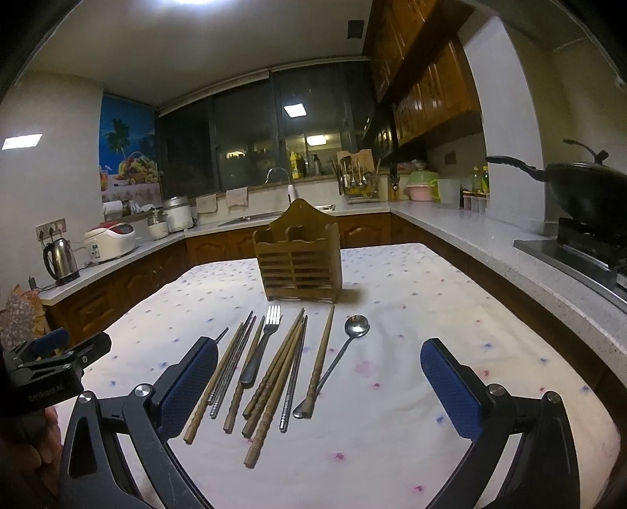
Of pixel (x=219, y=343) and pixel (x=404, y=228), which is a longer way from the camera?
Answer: pixel (x=404, y=228)
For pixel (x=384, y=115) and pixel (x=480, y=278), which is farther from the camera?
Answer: pixel (x=384, y=115)
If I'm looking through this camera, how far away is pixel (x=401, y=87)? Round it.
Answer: roughly 126 cm
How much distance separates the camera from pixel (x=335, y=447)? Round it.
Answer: roughly 16 cm
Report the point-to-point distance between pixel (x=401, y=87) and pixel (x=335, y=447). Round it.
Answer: roughly 188 cm
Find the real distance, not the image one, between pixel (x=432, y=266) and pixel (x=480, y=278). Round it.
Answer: roughly 12 cm
